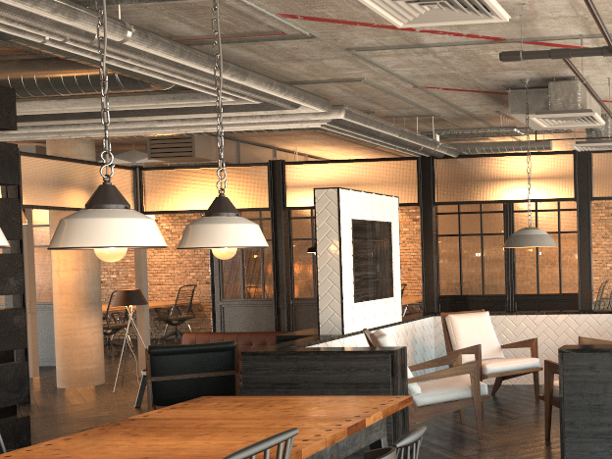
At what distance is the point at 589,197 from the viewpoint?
936 centimetres

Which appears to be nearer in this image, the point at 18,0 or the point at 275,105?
the point at 18,0

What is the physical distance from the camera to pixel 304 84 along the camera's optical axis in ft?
26.7

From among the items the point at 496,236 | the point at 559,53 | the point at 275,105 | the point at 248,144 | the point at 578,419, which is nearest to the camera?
the point at 559,53

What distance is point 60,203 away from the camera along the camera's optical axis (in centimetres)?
1106

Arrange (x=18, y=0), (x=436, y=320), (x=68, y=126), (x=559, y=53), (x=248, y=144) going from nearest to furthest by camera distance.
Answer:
(x=18, y=0) → (x=559, y=53) → (x=68, y=126) → (x=436, y=320) → (x=248, y=144)

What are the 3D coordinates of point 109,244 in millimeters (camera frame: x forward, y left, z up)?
(3146, 609, -57)

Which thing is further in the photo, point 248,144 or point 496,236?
point 248,144

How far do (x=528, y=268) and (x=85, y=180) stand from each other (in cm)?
541

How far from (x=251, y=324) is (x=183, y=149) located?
283 cm

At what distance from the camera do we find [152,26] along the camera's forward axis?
6.40 m

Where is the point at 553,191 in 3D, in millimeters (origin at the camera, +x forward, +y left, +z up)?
(9617, -2837, 491)

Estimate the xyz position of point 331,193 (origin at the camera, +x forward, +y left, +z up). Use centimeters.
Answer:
(757, -22, 31)

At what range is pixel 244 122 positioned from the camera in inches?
310

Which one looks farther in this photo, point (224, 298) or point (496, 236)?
point (224, 298)

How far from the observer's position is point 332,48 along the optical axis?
669cm

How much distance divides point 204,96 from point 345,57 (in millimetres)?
1090

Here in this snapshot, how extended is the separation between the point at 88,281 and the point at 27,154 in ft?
5.71

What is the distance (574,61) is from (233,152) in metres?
5.98

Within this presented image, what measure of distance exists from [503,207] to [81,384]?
5.56 metres

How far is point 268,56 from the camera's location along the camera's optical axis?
7.08 m

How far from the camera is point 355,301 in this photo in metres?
7.71

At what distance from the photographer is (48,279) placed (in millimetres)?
14158
